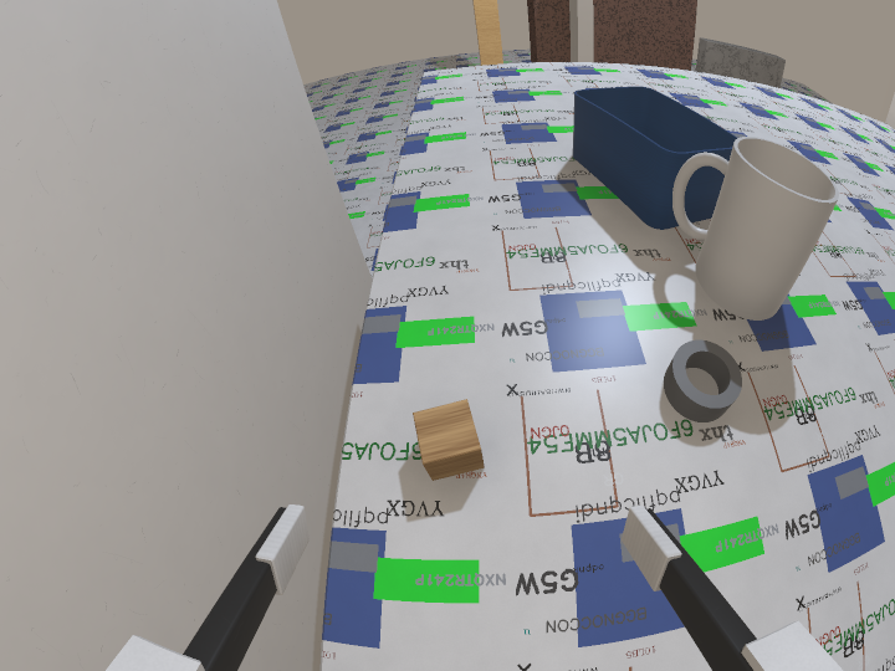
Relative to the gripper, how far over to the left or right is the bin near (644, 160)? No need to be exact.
right: 16 cm
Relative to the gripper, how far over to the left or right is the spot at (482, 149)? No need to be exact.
right: 4 cm
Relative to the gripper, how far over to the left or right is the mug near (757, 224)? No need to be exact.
right: 19 cm
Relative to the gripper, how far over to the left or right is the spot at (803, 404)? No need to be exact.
right: 24 cm
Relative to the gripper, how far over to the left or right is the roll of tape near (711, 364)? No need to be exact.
right: 17 cm
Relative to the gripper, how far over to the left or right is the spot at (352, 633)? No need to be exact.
left: 6 cm
